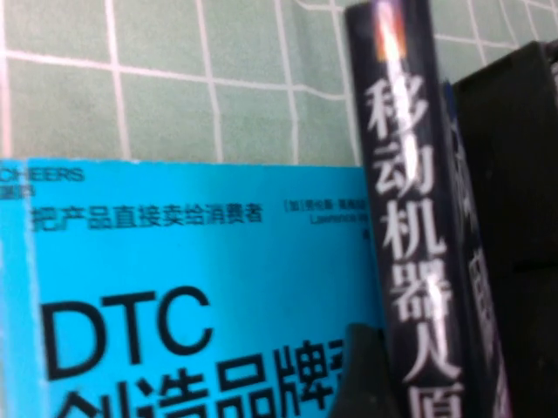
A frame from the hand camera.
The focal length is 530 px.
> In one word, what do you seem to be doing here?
Grasping
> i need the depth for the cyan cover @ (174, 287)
17.1 cm.
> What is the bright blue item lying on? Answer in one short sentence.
It is lying on a pale green surface with white grid lines.
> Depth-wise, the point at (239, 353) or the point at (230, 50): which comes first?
The point at (239, 353).
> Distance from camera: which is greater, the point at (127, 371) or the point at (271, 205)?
The point at (271, 205).
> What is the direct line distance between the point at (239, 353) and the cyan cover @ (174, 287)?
3.1 cm.
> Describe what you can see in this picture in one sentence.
A dark book spine with white Chinese characters stands out in front of a bright blue book marked DTC, over a pale green surface with a white grid pattern.
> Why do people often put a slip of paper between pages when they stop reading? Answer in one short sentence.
It helps them find their place again later.
